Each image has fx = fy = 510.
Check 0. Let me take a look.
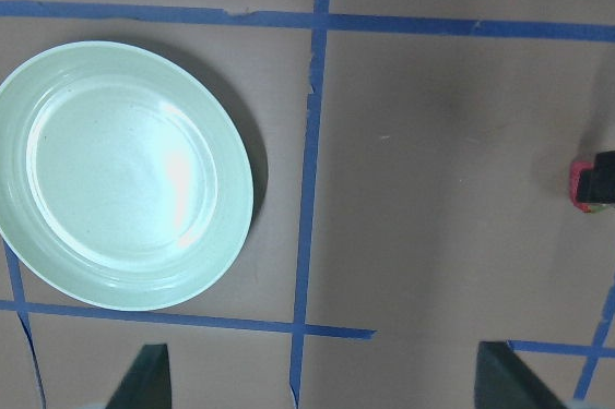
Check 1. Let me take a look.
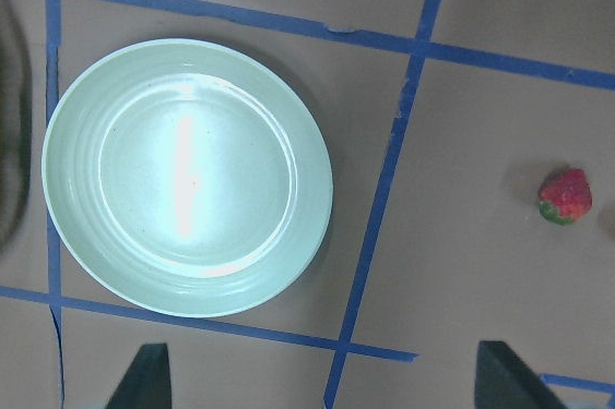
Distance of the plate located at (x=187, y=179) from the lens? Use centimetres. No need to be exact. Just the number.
37
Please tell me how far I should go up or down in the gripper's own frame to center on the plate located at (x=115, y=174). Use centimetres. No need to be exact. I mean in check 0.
up by 3
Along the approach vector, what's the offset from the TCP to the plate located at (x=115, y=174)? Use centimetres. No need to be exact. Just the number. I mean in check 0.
23
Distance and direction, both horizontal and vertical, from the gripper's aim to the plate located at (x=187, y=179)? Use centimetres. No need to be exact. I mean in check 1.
left by 9 / up by 3
